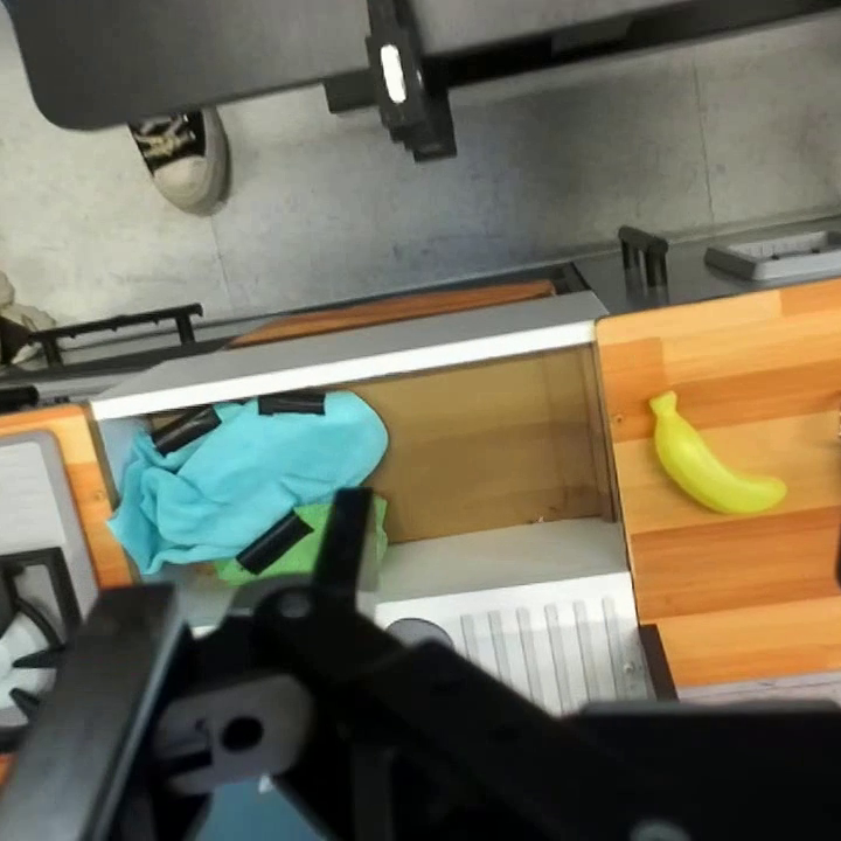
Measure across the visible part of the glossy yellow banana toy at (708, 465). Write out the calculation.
Real span ≈ 8.1 cm
Endpoints: (655, 422), (762, 510)
Apparent span = sqrt((762 - 655)^2 + (510 - 422)^2) = 139 px
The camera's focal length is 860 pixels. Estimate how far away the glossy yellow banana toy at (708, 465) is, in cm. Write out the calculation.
Depth = focal length * real span / apparent span = 860 * 8.1 / 139 = 50.1 cm
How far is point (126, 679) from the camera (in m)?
0.09
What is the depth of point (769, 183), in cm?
107.3
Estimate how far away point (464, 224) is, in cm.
111.9
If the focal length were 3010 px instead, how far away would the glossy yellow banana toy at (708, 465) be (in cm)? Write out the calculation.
Depth = focal length * real span / apparent span = 3010 * 8.1 / 139 = 175.4 cm
